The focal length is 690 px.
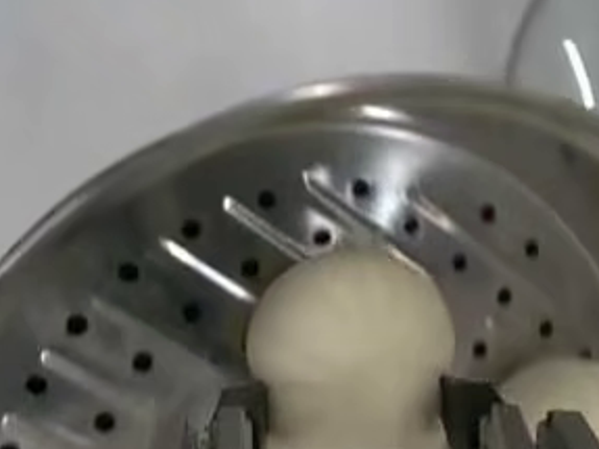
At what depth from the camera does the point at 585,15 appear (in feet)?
1.489

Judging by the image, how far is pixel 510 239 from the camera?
0.887 feet

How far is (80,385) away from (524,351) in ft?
0.558

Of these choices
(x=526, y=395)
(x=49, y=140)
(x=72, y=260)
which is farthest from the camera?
(x=49, y=140)

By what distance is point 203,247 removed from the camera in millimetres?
233

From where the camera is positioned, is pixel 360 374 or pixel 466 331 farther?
pixel 466 331

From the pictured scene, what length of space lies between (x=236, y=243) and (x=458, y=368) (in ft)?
0.333

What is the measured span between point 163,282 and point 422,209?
0.099 metres

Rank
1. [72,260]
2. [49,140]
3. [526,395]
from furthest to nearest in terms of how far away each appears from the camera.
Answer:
[49,140]
[526,395]
[72,260]

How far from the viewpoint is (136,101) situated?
373 mm

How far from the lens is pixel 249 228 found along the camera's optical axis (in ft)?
0.781

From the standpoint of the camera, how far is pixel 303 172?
0.241 meters

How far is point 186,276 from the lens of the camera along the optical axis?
23.2 centimetres

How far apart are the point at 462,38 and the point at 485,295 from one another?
21.7cm

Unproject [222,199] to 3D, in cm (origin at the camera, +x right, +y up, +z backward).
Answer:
(-2.6, 0.8, -23.3)

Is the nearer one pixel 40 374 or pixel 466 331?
pixel 40 374

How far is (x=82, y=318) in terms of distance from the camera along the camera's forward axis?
8.91 inches

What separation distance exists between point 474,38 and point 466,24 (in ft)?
0.035

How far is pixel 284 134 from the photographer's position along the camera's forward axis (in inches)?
9.32

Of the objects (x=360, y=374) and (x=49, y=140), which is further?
(x=49, y=140)

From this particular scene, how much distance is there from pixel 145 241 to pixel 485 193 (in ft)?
0.426

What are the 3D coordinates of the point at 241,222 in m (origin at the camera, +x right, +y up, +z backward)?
(-0.020, 0.001, -0.237)

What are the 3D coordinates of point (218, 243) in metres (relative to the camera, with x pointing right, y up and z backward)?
(-0.027, -0.007, -0.235)
